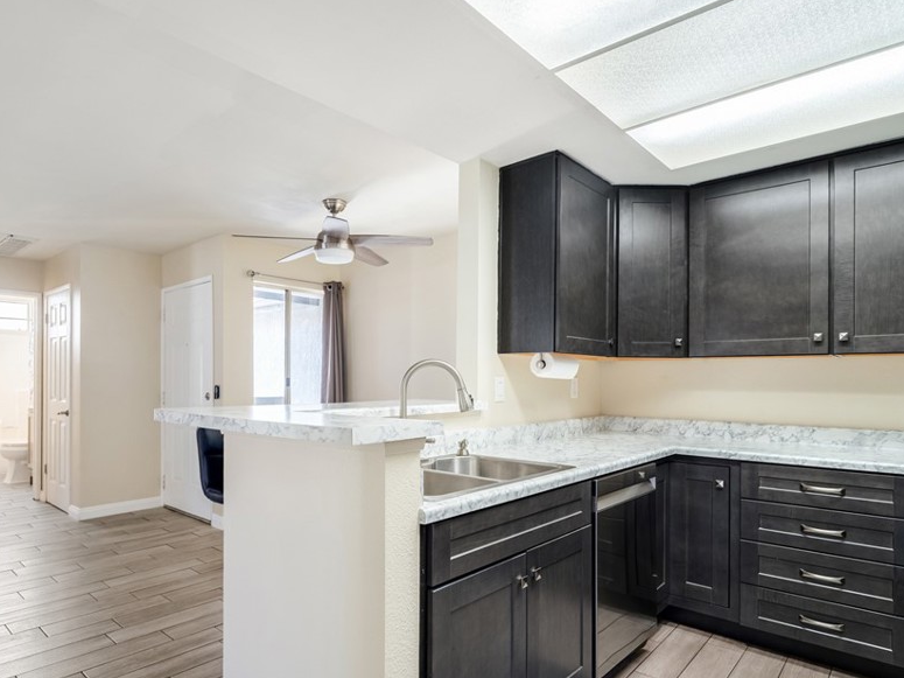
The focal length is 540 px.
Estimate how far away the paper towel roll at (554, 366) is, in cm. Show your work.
Edge pixels: (530, 364), (579, 370)
Physical size ≈ 25.9 cm
Size in the image = √((579 - 530)² + (370 - 364)²) = 49 px
Depth = focal length × physical size / size in the image = 540 × 25.9 / 49 = 285.4 cm
